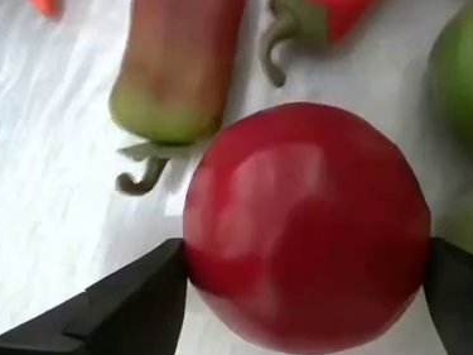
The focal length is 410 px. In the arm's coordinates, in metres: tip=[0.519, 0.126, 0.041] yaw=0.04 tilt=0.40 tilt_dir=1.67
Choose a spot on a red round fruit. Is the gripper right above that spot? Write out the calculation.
Red round fruit: at (302, 224)
Spot straight below the gripper: (305, 261)
Gap right in the image ≈ -0.002 m
Gap up in the image ≈ 0.010 m
Image right, in the arm's axes = (cos(yaw), sin(yaw)) = (cos(0.04), sin(0.04)) = (0.999, 0.040)
Image up, in the arm's axes = (-sin(yaw), cos(yaw)) = (-0.040, 0.999)
Move = gap right × image right + gap up × image up = -0.002 × (0.999, 0.040) + 0.010 × (-0.040, 0.999) = (-0.002, 0.010) m
Goal = tip + move = (0.519, 0.126) + (-0.002, 0.010) = (0.517, 0.136) m
Distance to move = √((-0.002)² + 0.010²) = 0.010 m
Lined up (within 0.02 m)? 0.010 < 0.02, so yes
